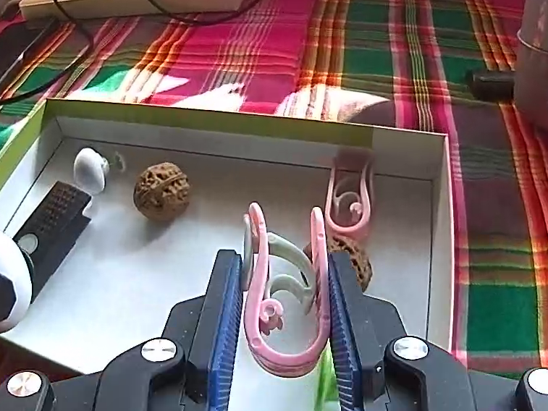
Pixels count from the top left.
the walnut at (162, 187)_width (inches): 1.1
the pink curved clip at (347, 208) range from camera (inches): 8.2
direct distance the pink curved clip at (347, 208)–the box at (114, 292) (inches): 4.7
